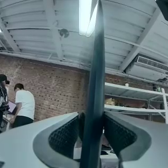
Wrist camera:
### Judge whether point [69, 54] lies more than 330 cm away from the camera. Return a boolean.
False

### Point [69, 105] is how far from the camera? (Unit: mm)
1974 mm.

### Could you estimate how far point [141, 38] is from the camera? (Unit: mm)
1327 mm.

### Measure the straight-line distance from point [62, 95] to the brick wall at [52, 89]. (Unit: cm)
34.1 cm.

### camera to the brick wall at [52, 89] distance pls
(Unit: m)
2.123 m.

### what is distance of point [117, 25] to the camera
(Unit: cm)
130.4 cm.

